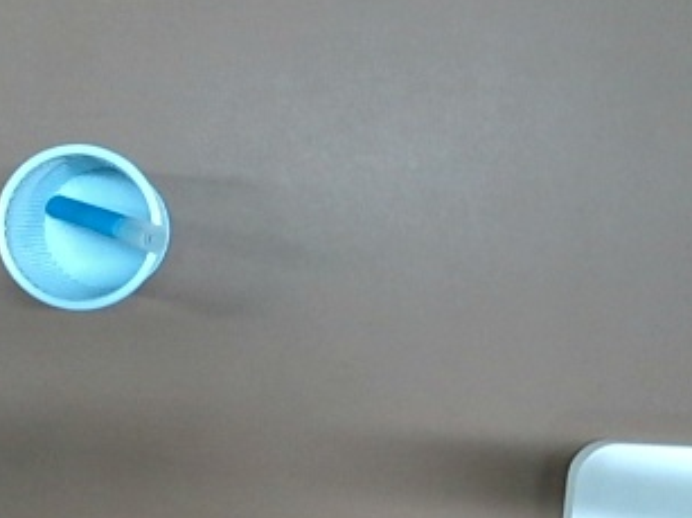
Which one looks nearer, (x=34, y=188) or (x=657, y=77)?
(x=34, y=188)

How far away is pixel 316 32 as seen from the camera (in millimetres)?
572

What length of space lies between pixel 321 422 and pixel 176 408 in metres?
0.097

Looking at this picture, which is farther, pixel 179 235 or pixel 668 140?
pixel 668 140

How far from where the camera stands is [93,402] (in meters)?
0.566

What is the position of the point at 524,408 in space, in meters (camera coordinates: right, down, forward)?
(0.121, 0.104, 0.603)

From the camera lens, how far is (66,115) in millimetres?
553

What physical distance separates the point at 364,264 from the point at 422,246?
0.041 m

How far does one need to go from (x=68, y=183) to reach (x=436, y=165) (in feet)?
0.784

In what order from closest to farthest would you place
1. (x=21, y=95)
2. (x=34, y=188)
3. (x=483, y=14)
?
(x=34, y=188) < (x=21, y=95) < (x=483, y=14)

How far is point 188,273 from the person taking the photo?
0.569 meters

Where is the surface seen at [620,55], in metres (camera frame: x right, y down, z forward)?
(0.181, -0.134, 0.598)

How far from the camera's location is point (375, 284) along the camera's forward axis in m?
0.585

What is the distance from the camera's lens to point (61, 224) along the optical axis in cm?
55.2

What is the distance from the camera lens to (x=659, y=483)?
1.967 feet

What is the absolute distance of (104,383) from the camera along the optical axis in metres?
0.566

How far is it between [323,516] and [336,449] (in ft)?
0.159

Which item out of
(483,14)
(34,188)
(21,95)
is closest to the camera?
(34,188)

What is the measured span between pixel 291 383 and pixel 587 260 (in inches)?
8.52

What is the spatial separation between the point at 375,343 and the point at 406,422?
0.193 feet

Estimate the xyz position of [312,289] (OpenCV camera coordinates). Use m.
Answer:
(-0.023, 0.021, 0.580)

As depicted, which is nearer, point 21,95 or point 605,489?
point 21,95

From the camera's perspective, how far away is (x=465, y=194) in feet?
1.936
